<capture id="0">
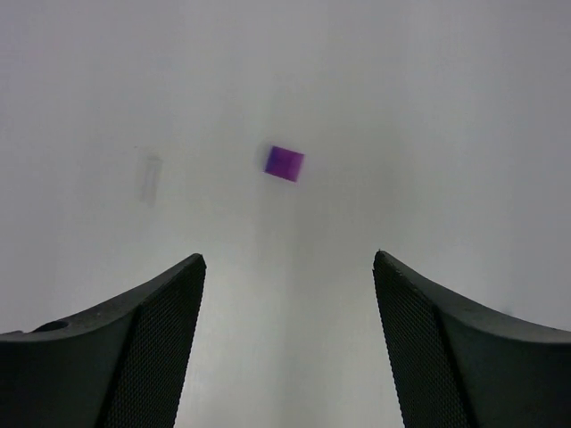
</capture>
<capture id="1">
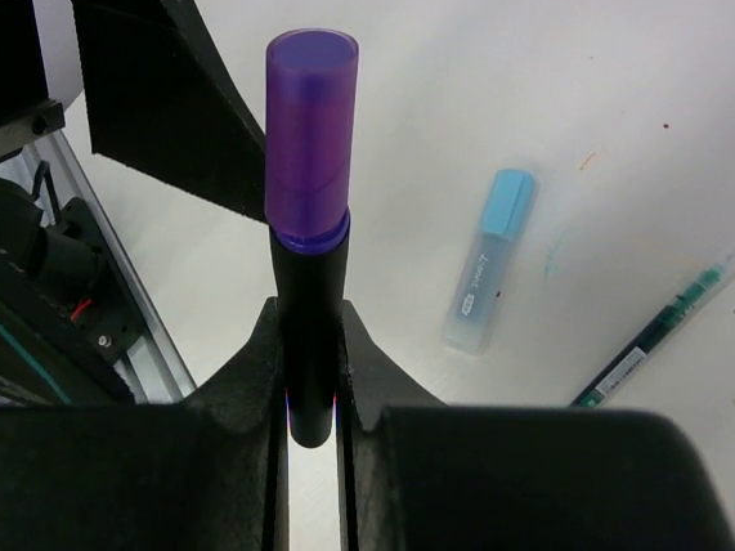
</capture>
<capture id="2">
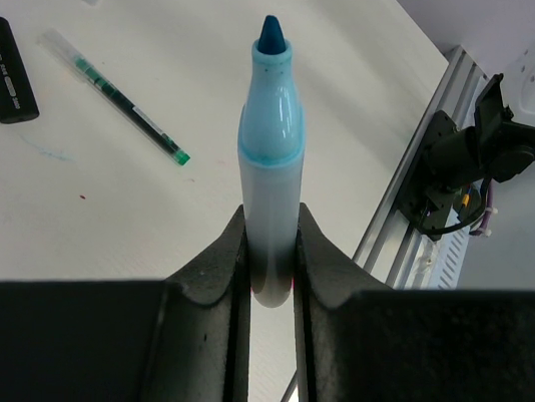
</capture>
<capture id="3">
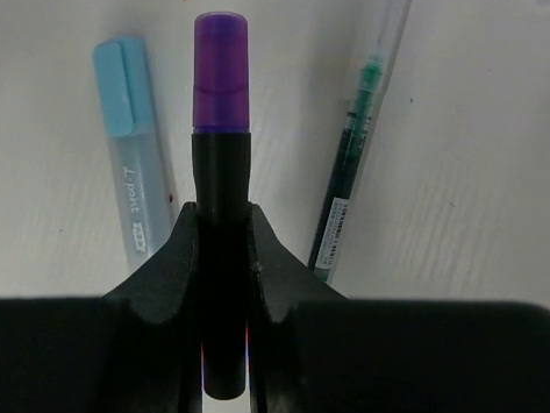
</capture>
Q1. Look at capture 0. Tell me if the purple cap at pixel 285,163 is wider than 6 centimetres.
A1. no

